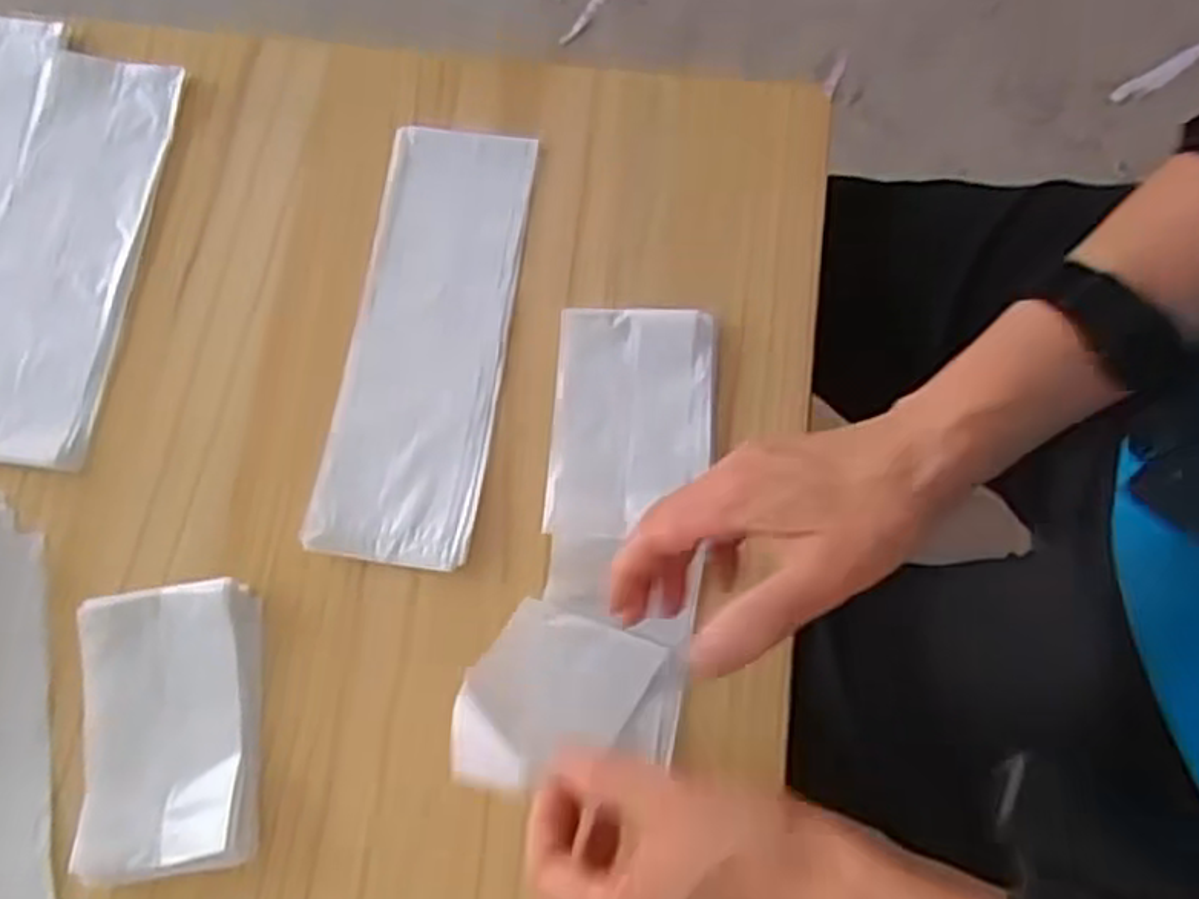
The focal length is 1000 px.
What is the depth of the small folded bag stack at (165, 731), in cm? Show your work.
Endpoints: (171, 584), (161, 878)
True span ≈ 14.3 cm
Span in pixels = sqrt((171 - 161)^2 + (878 - 584)^2) = 294 px
Depth = focal length * true span / span in pixels = 1000 * 14.3 / 294 = 48.6 cm
